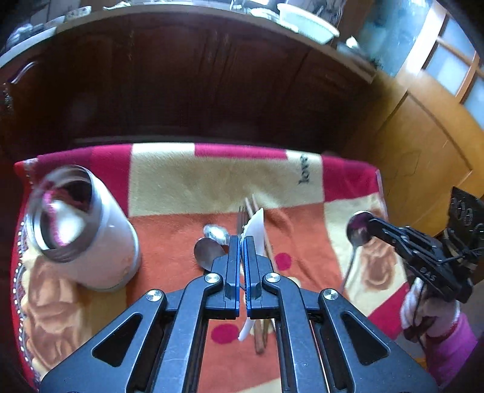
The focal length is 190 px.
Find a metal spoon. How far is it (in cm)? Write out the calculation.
Position in the image: (207, 248)
Edge pixels: (197, 263), (216, 241)
Apparent size = sqrt((216 - 197)**2 + (263 - 241)**2) = 29 px
Physical size ~ 3.8 cm
Distance = focal length * physical size / apparent size = 190 * 3.8 / 29 = 24.9 cm
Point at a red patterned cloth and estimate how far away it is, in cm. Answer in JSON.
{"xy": [170, 189], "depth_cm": 25.2}
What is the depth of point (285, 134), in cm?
110.5
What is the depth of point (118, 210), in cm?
15.6
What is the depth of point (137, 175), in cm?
23.4
